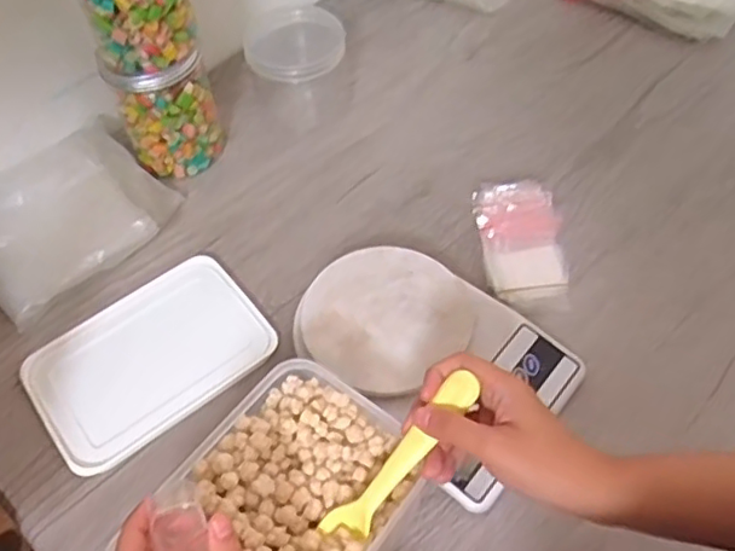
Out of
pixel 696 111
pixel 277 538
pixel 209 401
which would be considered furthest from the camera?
pixel 696 111

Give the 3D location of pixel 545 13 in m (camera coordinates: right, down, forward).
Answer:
(0.210, -0.308, 0.831)

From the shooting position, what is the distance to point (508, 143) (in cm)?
71.1

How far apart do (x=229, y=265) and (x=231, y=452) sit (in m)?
0.230

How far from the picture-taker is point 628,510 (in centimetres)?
37.9

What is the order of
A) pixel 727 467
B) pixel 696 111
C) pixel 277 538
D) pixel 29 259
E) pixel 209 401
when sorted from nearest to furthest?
pixel 727 467 < pixel 277 538 < pixel 209 401 < pixel 29 259 < pixel 696 111

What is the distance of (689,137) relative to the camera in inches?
27.93

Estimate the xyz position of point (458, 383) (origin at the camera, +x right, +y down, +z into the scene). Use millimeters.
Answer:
(55, 65, 424)

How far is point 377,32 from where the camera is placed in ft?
2.688

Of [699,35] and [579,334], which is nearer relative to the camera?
[579,334]

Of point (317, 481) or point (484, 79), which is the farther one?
point (484, 79)

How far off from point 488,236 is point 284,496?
293 mm

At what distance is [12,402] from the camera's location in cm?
56.4

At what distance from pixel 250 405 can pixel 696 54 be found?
0.639 meters

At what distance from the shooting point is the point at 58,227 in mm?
622

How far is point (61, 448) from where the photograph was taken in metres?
0.535

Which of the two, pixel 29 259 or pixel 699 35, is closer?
pixel 29 259

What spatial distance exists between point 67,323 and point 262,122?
11.46 inches

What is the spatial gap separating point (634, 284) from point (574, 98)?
0.236m

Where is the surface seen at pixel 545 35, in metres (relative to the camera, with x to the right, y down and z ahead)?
(0.206, -0.278, 0.818)

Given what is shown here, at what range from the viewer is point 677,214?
0.658 metres

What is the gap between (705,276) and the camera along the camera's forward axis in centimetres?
62.5

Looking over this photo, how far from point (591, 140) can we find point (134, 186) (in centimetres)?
45.4
